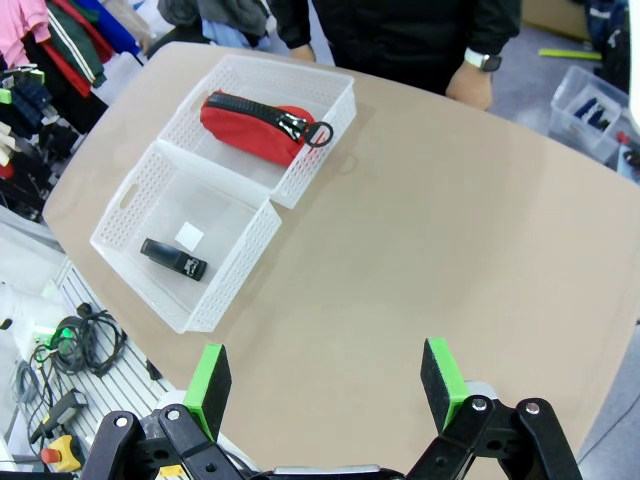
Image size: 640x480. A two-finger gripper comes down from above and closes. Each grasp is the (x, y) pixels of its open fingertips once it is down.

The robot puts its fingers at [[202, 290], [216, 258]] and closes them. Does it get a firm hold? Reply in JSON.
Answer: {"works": false, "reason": "misses"}

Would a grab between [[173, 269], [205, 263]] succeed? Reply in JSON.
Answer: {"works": false, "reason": "finger_hits_object"}

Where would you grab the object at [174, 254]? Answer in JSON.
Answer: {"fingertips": [[168, 275], [181, 245]]}

